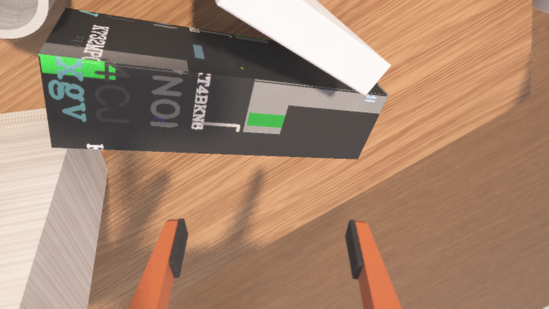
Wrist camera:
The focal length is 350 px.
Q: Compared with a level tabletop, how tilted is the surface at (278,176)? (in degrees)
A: 0 degrees.
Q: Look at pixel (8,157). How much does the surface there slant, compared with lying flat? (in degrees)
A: 90 degrees.
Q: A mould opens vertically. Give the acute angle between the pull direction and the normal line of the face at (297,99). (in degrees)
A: 0 degrees.
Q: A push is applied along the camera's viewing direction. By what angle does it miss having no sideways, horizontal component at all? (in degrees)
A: 42 degrees.
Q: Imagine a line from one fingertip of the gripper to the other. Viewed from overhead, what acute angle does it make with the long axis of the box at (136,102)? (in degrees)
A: 13 degrees.
